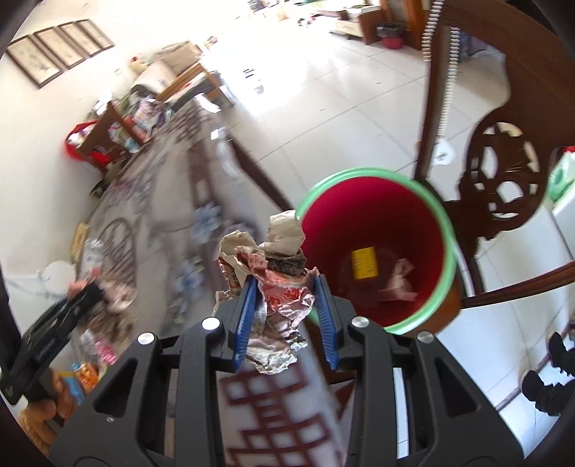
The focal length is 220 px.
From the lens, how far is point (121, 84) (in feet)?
4.934

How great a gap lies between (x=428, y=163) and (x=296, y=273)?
45.4 cm

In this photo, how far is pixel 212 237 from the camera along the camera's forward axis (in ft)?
0.944

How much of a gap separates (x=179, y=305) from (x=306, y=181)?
3.302ft

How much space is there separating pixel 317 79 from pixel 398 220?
174.6 centimetres

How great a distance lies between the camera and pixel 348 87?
4.528 ft

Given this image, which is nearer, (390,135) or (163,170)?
(163,170)

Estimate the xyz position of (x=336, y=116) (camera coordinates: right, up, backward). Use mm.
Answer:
(330, 708, -1300)

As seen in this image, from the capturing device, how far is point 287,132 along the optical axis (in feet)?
4.623

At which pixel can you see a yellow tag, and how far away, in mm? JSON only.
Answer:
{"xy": [364, 263], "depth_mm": 372}

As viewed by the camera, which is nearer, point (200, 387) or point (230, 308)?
point (200, 387)

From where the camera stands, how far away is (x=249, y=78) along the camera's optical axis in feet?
6.430

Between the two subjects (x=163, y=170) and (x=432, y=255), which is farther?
(x=163, y=170)

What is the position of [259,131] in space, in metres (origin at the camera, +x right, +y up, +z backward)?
(-0.194, 0.698, -1.542)

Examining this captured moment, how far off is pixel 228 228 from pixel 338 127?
3.976ft

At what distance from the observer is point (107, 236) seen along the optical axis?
1.544ft

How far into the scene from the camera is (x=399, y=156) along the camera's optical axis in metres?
1.009

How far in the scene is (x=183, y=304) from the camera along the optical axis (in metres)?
0.266
